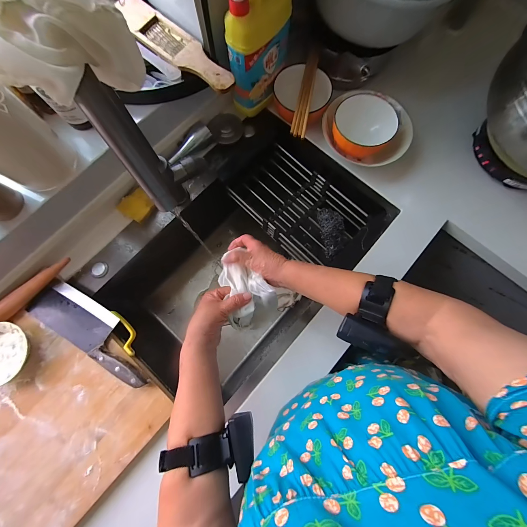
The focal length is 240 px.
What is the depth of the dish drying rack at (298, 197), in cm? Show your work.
Edges: (271, 151), (353, 238)
True span ≈ 30.9 cm
Span in pixels = √((353 - 271)² + (238 - 151)²) = 120 px
Distance from the camera = focal length × true span / span in pixels = 240 × 30.9 / 120 = 61.8 cm
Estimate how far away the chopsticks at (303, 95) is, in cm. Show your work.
Edges: (312, 50), (296, 137)
True span ≈ 19.4 cm
Span in pixels = √((312 - 296)² + (137 - 50)²) = 88 px
Distance from the camera = focal length × true span / span in pixels = 240 × 19.4 / 88 = 52.9 cm
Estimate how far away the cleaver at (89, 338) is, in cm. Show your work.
Edges: (32, 300), (147, 382)
True span ≈ 27.4 cm
Span in pixels = √((147 - 32)² + (382 - 300)²) = 141 px
Distance from the camera = focal length × true span / span in pixels = 240 × 27.4 / 141 = 46.6 cm
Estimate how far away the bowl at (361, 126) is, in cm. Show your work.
Edges: (331, 126), (398, 126)
True span ≈ 15.7 cm
Span in pixels = 398 - 331 = 67 px
Distance from the camera = focal length × true span / span in pixels = 240 × 15.7 / 67 = 56.2 cm
